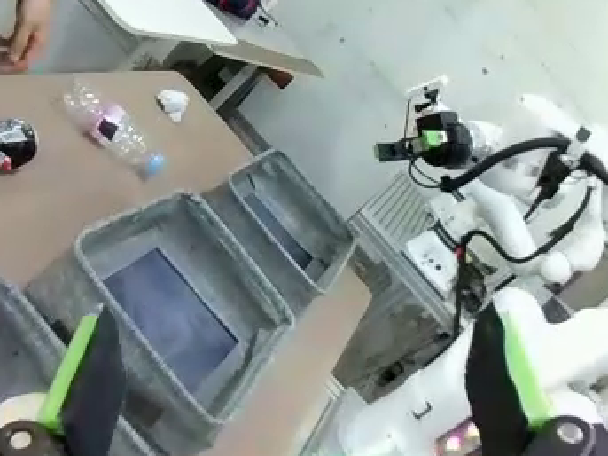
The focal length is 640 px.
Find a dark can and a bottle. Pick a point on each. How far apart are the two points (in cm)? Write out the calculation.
Dark can: at (0, 146), depth ~ 65.4 cm
Bottle: at (100, 119), depth ~ 85.9 cm
Gap in the image plane ~ 7.2 cm
Depth gap = 85.9 - 65.4 = 20.5 cm
Distance = sqrt(gap in the image plane**2 + depth gap**2) = sqrt(7.2**2 + 20.5**2) = 21.7 cm
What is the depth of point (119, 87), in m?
1.049
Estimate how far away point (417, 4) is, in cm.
365.6
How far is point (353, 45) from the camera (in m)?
3.806
